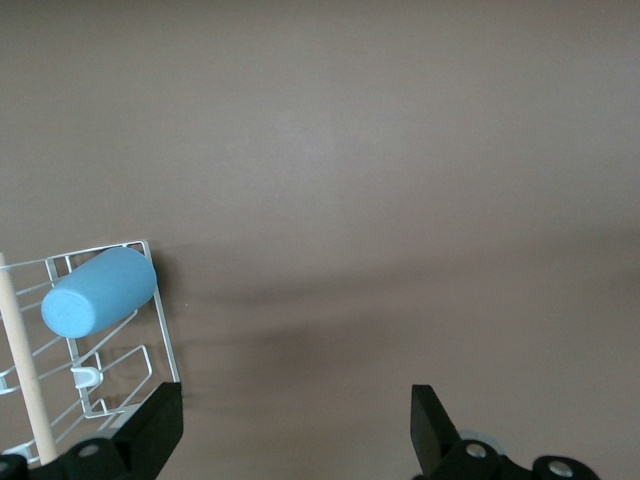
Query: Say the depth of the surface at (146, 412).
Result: Its depth is about 4.9 inches.
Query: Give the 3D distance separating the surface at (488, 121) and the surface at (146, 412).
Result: Around 20.5 inches.
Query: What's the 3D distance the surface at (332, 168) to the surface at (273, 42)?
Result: The distance is about 6.9 inches.
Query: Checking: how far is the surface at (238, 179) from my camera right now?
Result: 20.1 inches.
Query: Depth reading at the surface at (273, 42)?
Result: Depth: 19.3 inches.
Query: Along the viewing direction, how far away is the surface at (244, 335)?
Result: Its depth is about 21.1 inches.
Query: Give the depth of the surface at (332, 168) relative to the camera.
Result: About 20.1 inches.
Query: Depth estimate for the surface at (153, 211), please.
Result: Somewhere near 20.2 inches.
